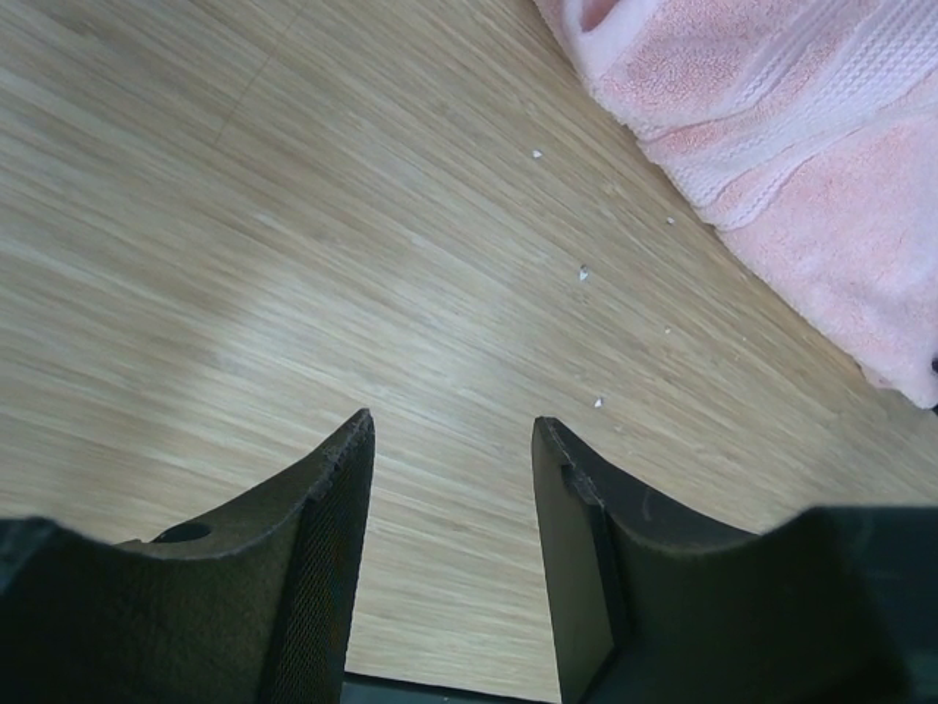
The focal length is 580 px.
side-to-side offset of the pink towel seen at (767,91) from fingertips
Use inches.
Right 5.0 inches.

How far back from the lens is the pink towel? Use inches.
9.3 inches.

